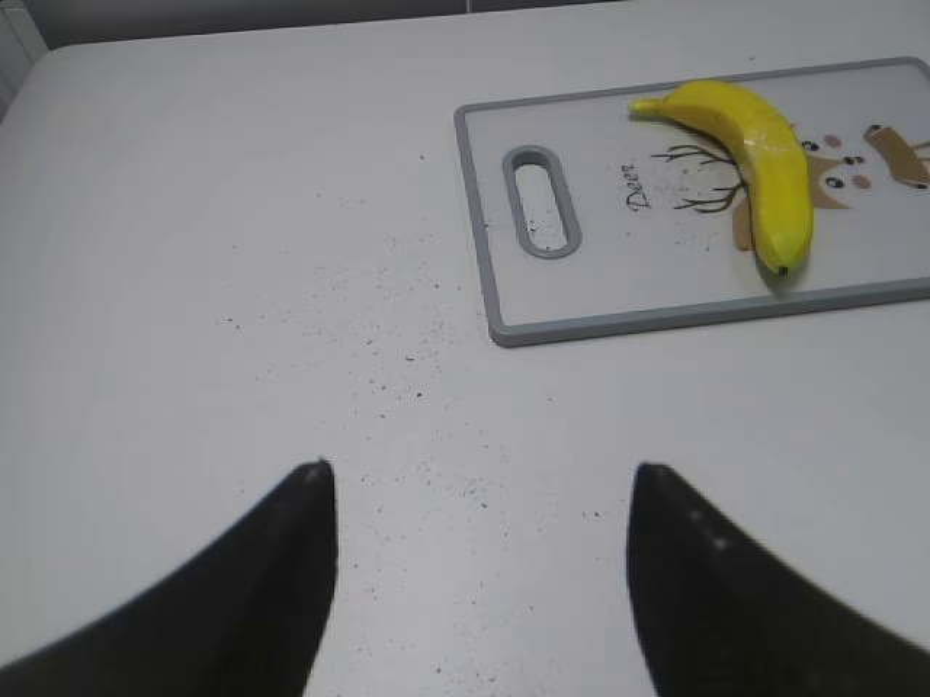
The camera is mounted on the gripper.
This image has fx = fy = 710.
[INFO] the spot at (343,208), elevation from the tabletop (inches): 0.0
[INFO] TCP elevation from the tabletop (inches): 8.6
